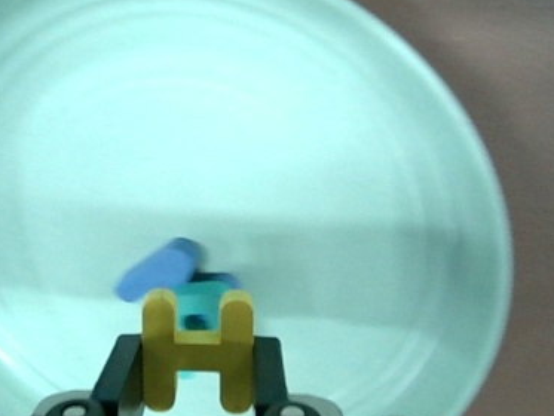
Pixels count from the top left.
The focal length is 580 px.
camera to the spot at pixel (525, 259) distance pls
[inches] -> 7.6 inches
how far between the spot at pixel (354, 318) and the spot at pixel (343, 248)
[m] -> 0.027 meters
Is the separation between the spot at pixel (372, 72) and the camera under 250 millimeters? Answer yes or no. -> yes
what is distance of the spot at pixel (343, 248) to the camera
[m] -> 0.192 meters
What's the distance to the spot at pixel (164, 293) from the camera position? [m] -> 0.149 meters
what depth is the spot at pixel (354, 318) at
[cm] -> 20.2 centimeters
